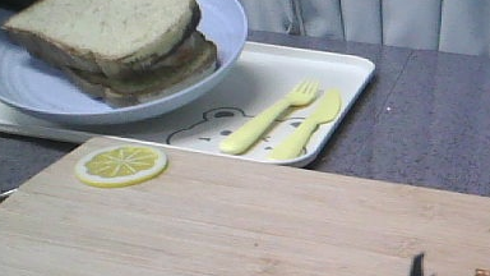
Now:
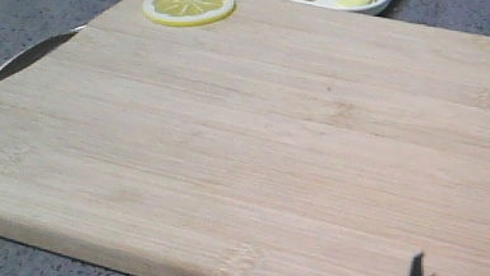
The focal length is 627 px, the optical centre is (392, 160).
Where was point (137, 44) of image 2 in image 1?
[66, 207]
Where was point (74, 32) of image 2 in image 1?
[3, 197]
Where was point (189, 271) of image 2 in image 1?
out of view
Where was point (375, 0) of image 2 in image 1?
[305, 152]
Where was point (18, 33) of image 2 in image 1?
out of view
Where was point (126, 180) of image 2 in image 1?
out of view
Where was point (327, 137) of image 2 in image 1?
out of view
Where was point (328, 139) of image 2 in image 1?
out of view
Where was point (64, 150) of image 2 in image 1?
out of view
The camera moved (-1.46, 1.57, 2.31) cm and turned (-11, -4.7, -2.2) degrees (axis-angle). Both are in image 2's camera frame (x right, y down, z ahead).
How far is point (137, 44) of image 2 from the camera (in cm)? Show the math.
Same point in image 1: (66, 207)
Lens distortion: small
Without the rotation = (66, 207) rotated by (11, 4.7, 2.2) degrees = (128, 75)
Disparity in y = 75 − 44 = 31 px
Pixels from centre = 75 − 160 = -85 px
Depth = (focal length × move down − pixels from centre × move ahead) / disparity = (627 × 1.57 − (-85) × 2.31) / 31 = (984.39 − (-196.35)) / 31 = 1180.74 / 31 = 38.1 cm
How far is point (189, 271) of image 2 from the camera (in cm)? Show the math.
Same point in image 1: out of view, so can't triangulate
Estimated depth ≈ 25.5 cm
